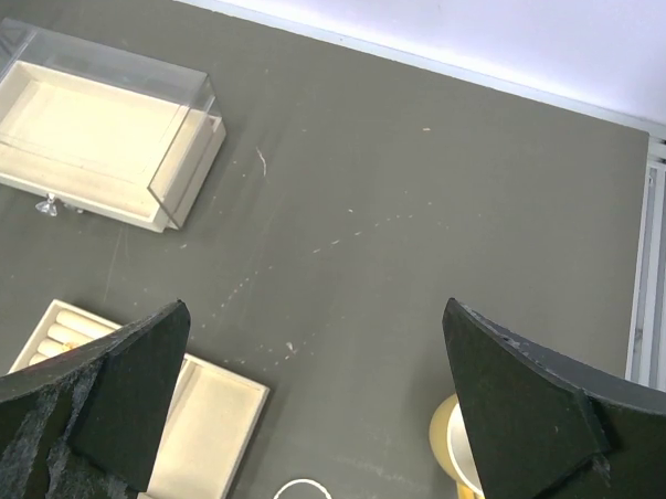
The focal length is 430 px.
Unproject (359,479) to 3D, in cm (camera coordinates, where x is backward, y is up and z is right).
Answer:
(-39.1, -21.0, 2.4)

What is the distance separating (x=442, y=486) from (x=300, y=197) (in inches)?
12.74

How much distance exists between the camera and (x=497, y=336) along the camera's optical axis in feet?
0.36

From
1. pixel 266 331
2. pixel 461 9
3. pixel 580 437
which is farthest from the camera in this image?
pixel 461 9

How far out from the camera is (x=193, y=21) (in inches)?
23.01

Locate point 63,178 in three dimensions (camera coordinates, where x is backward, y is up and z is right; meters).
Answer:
(-0.433, 0.073, -0.274)

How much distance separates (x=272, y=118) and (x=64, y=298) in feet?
1.01

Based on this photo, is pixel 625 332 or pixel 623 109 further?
pixel 623 109

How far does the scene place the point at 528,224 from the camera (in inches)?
19.19

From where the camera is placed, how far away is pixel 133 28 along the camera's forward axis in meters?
0.58

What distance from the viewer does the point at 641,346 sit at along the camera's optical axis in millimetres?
445

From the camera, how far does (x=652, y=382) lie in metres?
0.43

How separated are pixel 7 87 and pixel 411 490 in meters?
0.59

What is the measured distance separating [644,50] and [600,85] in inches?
2.37

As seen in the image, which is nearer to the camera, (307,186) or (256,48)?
(307,186)

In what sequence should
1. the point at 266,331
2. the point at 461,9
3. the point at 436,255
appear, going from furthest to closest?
the point at 461,9 → the point at 436,255 → the point at 266,331

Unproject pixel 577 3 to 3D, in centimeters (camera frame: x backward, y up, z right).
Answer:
(-46.4, 26.3, 26.1)

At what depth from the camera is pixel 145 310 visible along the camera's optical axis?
441 millimetres

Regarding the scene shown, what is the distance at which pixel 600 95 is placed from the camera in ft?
1.81

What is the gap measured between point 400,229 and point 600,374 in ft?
1.30

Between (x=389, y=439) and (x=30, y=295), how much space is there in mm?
395

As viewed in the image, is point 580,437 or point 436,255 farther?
point 436,255

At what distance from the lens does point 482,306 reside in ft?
1.48
